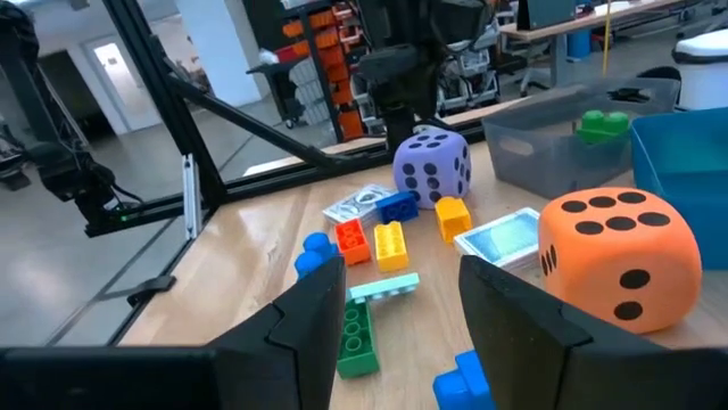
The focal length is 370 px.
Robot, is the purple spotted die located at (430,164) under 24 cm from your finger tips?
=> No.
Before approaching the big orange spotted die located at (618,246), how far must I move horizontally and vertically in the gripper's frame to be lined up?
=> Right 14.6 cm, down 4.8 cm.
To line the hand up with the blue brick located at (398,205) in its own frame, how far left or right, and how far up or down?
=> Right 2.9 cm, down 10.5 cm.
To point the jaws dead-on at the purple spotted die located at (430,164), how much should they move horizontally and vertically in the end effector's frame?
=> Right 6.6 cm, down 5.2 cm.
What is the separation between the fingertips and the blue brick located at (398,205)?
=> 35.5 cm.
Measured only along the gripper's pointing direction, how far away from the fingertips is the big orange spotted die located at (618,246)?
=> 11.0 cm.
